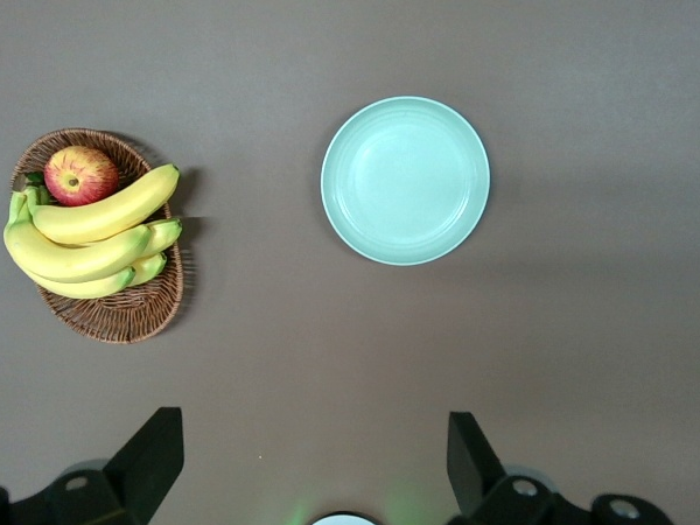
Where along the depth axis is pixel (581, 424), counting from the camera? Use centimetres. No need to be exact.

Around 64 cm.

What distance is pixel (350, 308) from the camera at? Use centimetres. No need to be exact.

About 61 cm from the camera.

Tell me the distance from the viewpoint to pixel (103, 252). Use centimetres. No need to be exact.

The camera is 50 cm from pixel (103, 252).

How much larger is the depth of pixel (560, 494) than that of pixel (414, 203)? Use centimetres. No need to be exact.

About 11 cm further away.

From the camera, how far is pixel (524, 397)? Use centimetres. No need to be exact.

63 cm.

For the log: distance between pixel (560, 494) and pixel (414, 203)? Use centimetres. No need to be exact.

About 49 cm, straight-line.

